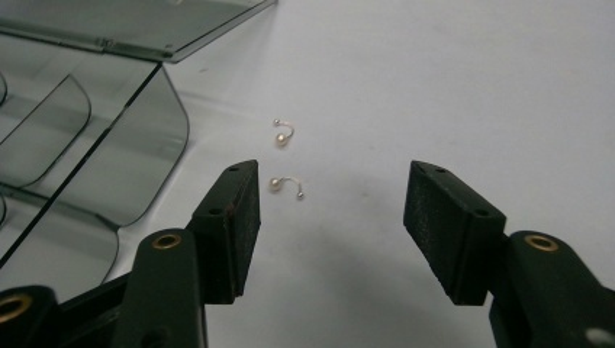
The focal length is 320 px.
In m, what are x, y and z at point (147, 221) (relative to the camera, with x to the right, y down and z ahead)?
(-0.071, 0.021, 0.139)

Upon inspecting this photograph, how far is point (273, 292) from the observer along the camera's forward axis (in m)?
0.122

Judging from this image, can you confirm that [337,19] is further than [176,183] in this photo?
Yes

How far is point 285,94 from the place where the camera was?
17.5cm

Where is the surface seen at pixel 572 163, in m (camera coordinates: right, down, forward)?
(0.123, -0.005, 0.146)

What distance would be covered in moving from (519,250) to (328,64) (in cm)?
15.0

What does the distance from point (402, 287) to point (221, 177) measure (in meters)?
0.082

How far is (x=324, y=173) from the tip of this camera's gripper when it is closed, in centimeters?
3.6

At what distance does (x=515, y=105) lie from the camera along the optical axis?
0.165 metres

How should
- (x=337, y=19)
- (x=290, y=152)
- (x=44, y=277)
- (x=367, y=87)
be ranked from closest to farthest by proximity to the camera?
(x=44, y=277), (x=290, y=152), (x=367, y=87), (x=337, y=19)

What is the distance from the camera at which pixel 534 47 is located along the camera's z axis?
0.187 metres

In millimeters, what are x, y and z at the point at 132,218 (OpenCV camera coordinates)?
(-75, 19, 135)

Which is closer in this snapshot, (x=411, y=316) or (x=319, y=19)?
(x=411, y=316)

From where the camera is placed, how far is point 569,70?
6.95 inches

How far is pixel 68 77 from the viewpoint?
189mm

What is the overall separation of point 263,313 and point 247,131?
88 millimetres

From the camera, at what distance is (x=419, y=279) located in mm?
122

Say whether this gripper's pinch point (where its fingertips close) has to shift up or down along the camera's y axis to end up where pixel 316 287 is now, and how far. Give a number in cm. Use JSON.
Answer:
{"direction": "down", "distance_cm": 3.8}

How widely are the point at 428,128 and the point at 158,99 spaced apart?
12.6 centimetres

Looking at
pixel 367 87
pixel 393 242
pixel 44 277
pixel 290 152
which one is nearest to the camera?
pixel 44 277

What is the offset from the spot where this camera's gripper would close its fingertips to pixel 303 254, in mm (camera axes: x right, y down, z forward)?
(-10, 26, 16)

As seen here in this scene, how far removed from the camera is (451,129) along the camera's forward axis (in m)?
0.158

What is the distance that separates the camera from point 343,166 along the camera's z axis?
0.149 meters

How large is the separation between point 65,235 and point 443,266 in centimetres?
11.5

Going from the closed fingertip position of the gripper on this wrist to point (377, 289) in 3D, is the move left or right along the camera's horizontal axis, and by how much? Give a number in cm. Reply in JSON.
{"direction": "right", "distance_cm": 1.8}

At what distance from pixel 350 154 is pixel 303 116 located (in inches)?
1.31

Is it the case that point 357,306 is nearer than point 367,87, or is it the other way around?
point 357,306
